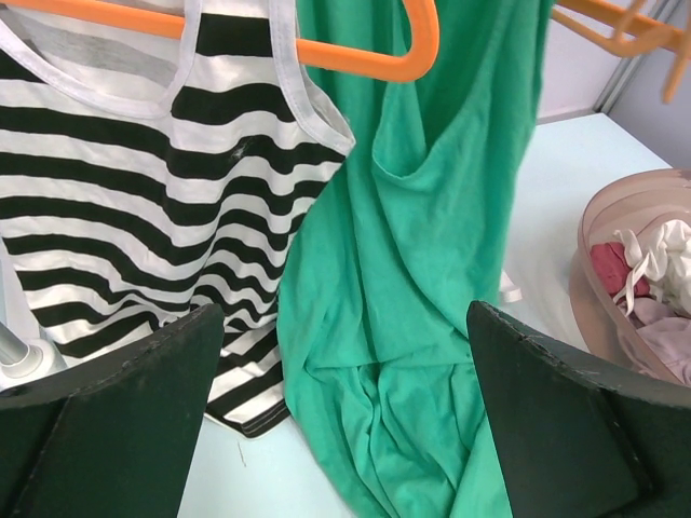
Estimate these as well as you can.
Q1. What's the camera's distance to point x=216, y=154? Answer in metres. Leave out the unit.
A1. 0.261

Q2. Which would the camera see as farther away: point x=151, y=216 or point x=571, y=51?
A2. point x=571, y=51

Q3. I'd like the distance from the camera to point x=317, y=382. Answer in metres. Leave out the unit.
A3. 0.446

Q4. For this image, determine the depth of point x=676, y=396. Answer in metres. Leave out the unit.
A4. 0.067

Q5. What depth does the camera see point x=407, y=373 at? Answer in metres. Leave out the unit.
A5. 0.434

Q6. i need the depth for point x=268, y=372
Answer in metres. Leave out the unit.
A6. 0.454

